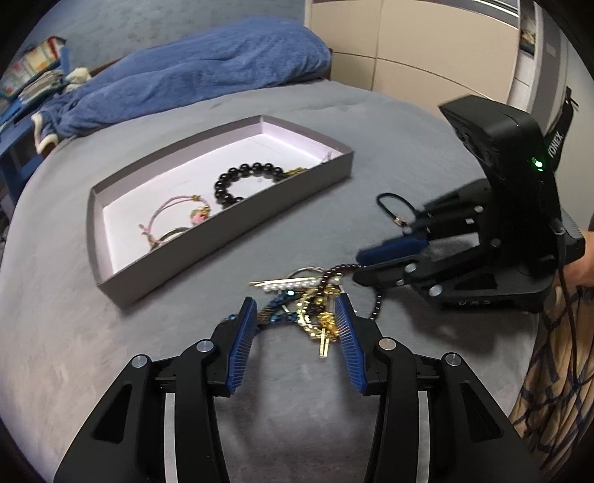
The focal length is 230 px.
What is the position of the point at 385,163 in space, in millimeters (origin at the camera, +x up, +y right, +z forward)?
(124, 133, 312)

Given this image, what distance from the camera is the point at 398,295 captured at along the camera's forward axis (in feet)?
0.53

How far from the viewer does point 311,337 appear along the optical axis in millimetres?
138

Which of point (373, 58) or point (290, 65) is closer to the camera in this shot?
point (290, 65)

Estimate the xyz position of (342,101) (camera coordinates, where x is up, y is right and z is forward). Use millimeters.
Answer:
(448, 143, 603)

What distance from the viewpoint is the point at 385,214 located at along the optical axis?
0.23 meters

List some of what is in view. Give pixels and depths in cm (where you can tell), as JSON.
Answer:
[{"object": "blue blanket", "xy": [204, 70], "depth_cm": 67.6}, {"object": "dark red bead strand", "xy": [336, 269]}, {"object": "pink cord bracelet", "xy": [169, 211]}, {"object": "black bead bracelet", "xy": [241, 178]}, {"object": "grey bed", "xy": [74, 334]}, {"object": "shallow grey box", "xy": [222, 226], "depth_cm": 17.3}]

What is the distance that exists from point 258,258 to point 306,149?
20.0 centimetres

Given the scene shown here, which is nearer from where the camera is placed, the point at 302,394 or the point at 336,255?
the point at 302,394

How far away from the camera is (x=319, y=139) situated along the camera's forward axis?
0.29 meters

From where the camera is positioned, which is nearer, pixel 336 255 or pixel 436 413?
pixel 436 413

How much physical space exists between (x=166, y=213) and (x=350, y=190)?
0.21 meters

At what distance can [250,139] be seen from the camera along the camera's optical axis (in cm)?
34.1

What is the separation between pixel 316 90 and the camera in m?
0.73

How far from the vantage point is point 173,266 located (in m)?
0.16

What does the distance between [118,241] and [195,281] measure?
0.12m

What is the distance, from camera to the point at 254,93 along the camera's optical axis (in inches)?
26.30

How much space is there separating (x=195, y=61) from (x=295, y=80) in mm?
465
